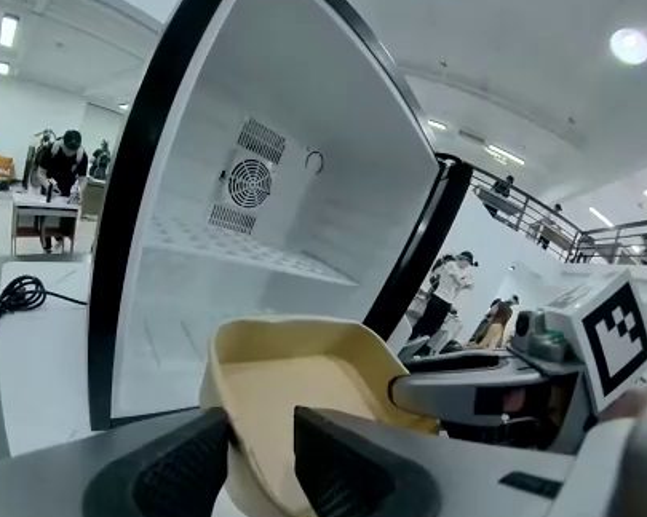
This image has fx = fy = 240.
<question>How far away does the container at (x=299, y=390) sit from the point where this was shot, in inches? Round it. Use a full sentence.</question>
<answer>Seen from the camera, the container at (x=299, y=390) lies at a depth of 6 in.</answer>
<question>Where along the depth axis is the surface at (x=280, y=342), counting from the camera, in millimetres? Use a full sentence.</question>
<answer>From the lens, the surface at (x=280, y=342) is about 163 mm away.</answer>
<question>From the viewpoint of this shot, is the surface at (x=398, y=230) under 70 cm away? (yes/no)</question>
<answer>yes</answer>
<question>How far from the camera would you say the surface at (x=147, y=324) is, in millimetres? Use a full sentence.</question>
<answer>The surface at (x=147, y=324) appears at a camera distance of 288 mm.</answer>
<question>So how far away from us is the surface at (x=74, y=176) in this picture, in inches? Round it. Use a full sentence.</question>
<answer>Relative to the camera, the surface at (x=74, y=176) sits at a depth of 61 in.</answer>
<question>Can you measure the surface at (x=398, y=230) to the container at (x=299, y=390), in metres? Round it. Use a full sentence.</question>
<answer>From the surface at (x=398, y=230) to the container at (x=299, y=390) it is 0.33 m.</answer>
